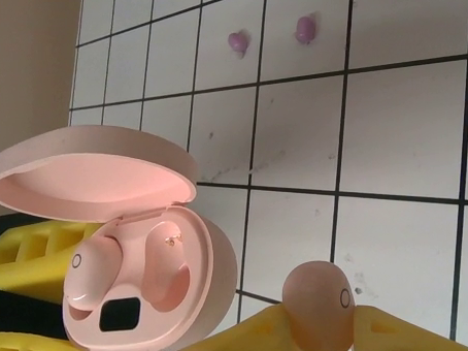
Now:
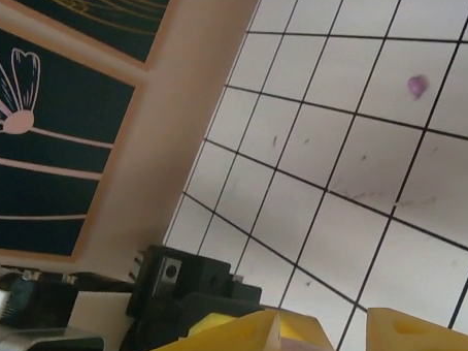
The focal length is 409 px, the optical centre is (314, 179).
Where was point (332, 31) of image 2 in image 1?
[153, 16]
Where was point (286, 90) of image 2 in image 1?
[126, 93]
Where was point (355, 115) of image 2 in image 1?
[193, 94]
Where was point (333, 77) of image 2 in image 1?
[165, 63]
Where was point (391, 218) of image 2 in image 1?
[250, 188]
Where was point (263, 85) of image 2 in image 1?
[104, 96]
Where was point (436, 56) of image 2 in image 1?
[250, 5]
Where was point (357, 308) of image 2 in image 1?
[243, 296]
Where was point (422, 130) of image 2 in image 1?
[255, 86]
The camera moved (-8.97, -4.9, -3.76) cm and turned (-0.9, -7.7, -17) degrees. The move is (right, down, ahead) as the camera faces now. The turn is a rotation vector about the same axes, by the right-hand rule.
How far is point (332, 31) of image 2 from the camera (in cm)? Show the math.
Match in image 1: (153, 16)
Lens distortion: small
Without the rotation = (153, 16) rotated by (0.9, 7.7, 17) degrees = (265, -17)
Parallax in x = 265 - 332 = -67 px
Pixels from centre = 265 - 314 = -49 px
Depth = (focal length × move right - pixels from centre × move ahead) / parallax = (409 × (-8.97) - (-49) × (-3.76)) / (-67) = (-3668.73 - 184.24) / (-67) = -3852.97 / (-67) = 57.5 cm
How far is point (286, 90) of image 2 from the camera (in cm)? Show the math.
Match in image 1: (126, 93)
Lens distortion: small
Without the rotation = (126, 93) rotated by (0.9, 7.7, 17) degrees = (220, 49)
Parallax in x = 220 - 286 = -66 px
Pixels from centre = 220 - 314 = -94 px
Depth = (focal length × move right - pixels from centre × move ahead) / parallax = (409 × (-8.97) - (-94) × (-3.76)) / (-66) = (-3668.73 - 353.44) / (-66) = -4022.17 / (-66) = 60.9 cm
